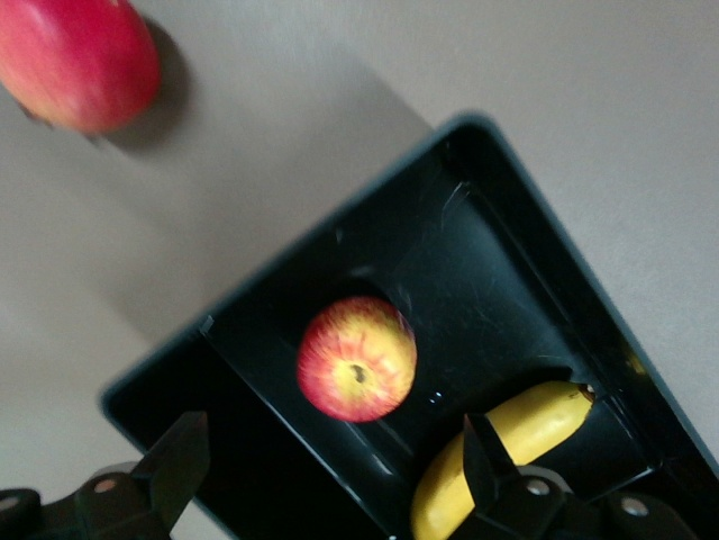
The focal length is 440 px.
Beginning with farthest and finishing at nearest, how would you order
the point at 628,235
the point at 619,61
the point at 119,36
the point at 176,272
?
the point at 176,272 → the point at 628,235 → the point at 619,61 → the point at 119,36

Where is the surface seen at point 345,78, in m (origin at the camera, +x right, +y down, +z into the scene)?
(-0.011, -0.121, 0.268)

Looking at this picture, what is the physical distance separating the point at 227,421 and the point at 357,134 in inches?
8.43

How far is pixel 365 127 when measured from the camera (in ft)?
0.906

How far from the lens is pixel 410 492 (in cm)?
35.9

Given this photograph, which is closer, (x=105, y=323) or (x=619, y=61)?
(x=619, y=61)

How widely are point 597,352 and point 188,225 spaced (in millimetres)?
295

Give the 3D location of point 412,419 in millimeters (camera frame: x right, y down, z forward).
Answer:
(39, 112, 338)

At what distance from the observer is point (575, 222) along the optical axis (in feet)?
0.937

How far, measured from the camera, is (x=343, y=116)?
0.275 meters

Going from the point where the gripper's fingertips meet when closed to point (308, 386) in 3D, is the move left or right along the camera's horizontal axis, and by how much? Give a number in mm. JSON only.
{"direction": "left", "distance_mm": 22}

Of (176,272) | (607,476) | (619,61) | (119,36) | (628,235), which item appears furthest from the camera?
(607,476)

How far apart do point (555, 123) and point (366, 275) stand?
154 millimetres

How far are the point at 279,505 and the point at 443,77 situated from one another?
0.999 feet

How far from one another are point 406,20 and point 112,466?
16.03 inches

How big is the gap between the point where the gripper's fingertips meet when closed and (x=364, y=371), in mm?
90

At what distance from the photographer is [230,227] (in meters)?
0.301

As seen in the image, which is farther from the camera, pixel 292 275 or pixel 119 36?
pixel 292 275

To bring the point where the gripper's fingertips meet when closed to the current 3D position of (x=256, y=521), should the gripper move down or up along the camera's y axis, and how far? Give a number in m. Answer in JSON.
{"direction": "down", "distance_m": 0.099}

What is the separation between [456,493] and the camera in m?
0.307

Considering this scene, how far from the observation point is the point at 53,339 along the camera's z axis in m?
0.337

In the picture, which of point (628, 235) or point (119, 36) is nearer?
point (119, 36)

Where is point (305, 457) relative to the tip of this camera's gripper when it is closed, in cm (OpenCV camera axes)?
(-3.6, 8.3, 18.3)

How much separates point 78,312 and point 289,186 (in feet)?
0.633

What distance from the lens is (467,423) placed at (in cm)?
14.6

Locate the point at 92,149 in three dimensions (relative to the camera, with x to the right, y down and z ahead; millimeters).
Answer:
(-182, -85, 290)

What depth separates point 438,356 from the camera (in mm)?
320
